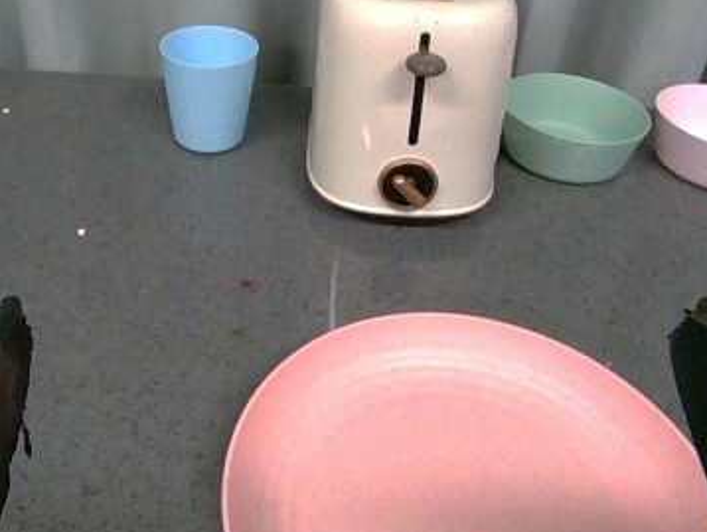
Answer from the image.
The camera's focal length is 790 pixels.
Question: Distance and direction, both horizontal and vertical, from the gripper's aim to the pink plate at pixel (478, 477)?
A: right 9 cm, then down 26 cm
B: left 9 cm, then down 26 cm
C: right 9 cm, then up 26 cm
D: left 9 cm, then up 26 cm
Answer: A

Question: Looking down the gripper's axis, how far ahead of the tips is the pink plate at pixel (478, 477)?
A: 44 cm
B: 28 cm
C: 18 cm
Answer: C

